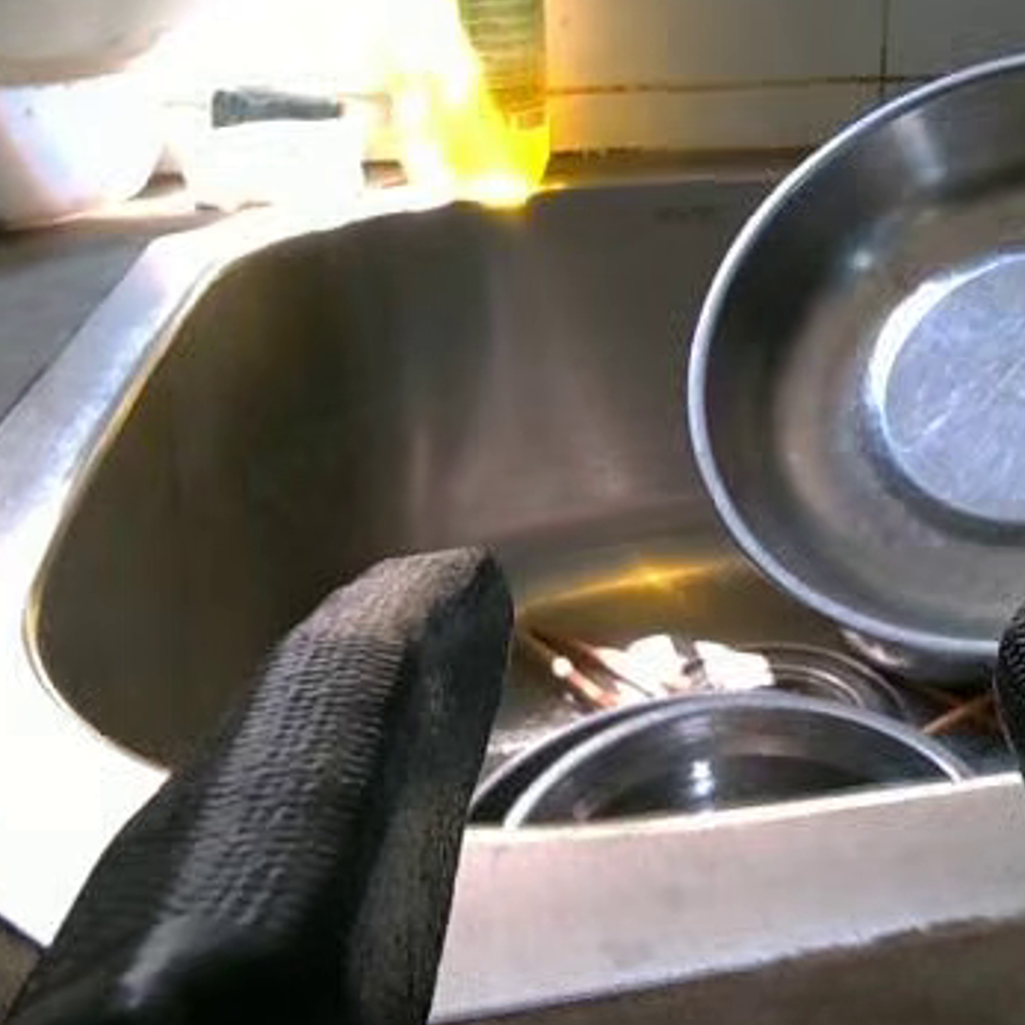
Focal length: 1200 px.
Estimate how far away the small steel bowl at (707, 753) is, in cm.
42.3
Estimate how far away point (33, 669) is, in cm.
19.0
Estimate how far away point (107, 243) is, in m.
0.473
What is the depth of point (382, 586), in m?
0.090
